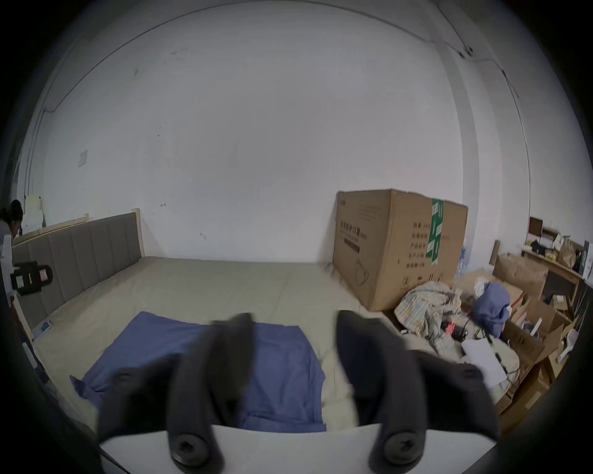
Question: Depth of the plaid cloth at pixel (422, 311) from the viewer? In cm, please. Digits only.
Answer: 50.3

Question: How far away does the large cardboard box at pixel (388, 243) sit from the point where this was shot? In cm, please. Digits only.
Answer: 59.2

